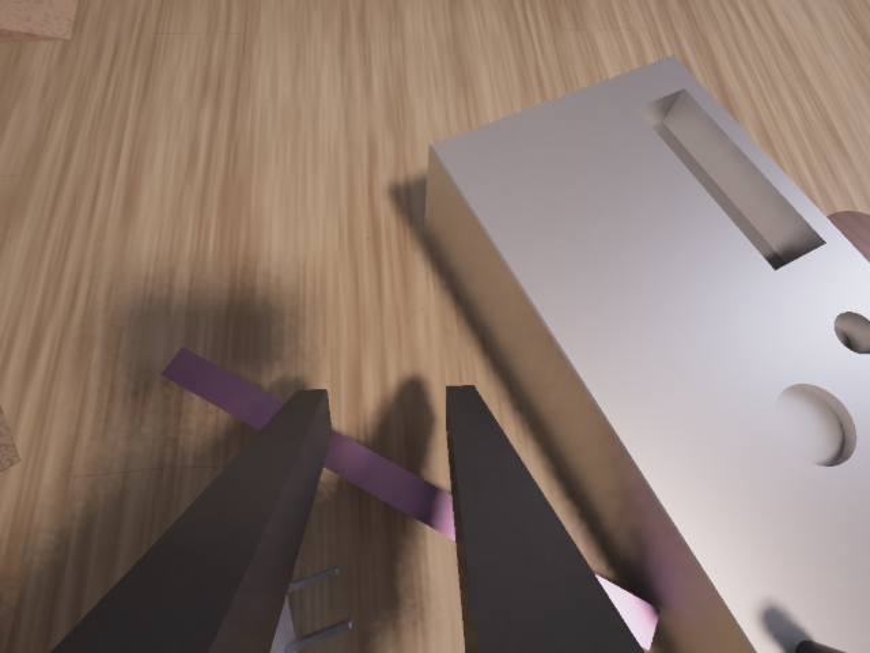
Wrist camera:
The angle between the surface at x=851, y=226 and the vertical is 90°.
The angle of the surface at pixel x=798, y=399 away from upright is 90°.
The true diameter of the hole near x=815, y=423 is 0.7 in.
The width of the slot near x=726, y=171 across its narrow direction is 0.8 in.
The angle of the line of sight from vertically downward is 21°.
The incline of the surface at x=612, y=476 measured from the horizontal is 90°.
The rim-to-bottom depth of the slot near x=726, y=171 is 0.5 in.
